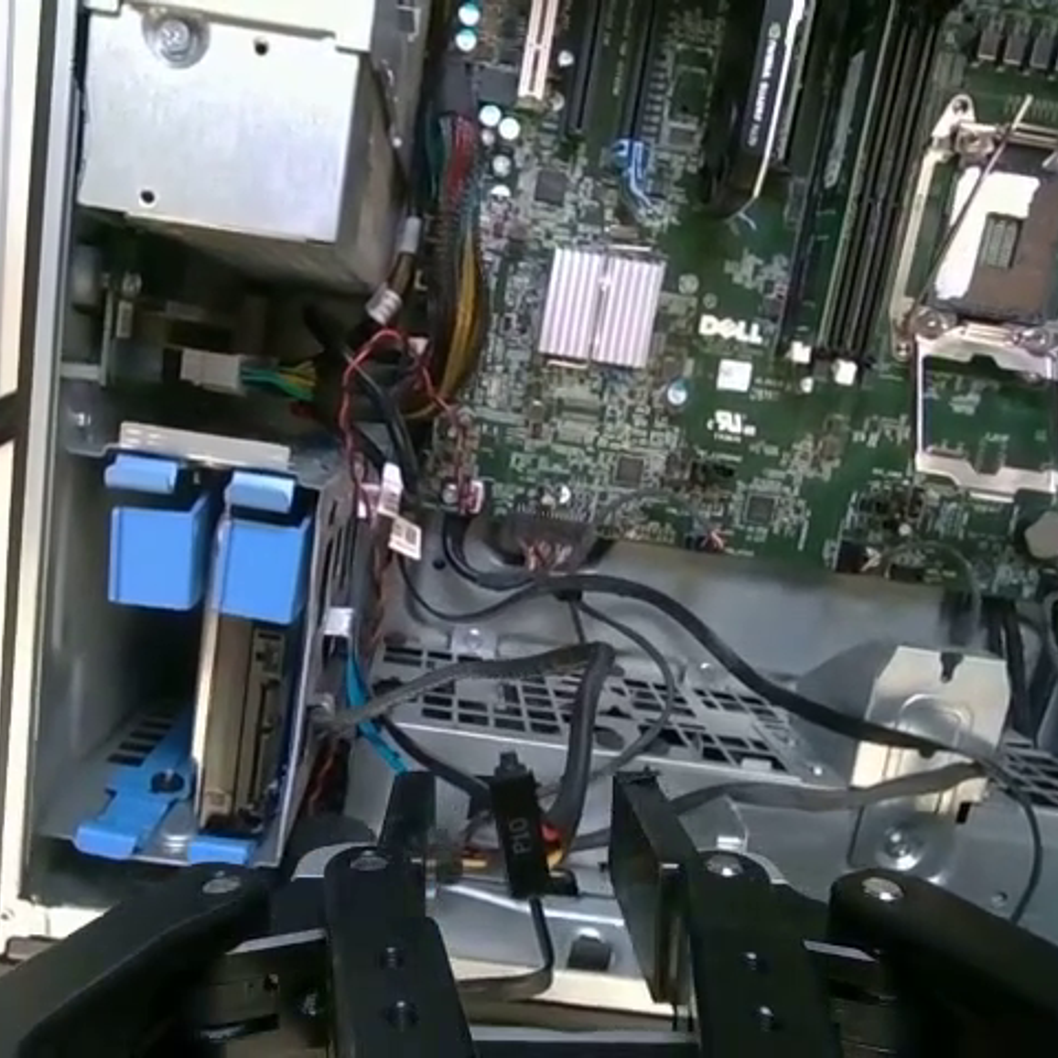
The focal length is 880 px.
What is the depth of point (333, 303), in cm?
34.8
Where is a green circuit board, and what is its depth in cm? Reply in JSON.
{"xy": [776, 457], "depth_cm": 36.8}
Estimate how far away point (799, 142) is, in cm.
33.9
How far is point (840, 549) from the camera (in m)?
0.38
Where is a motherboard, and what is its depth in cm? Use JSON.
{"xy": [796, 232], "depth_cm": 35.0}
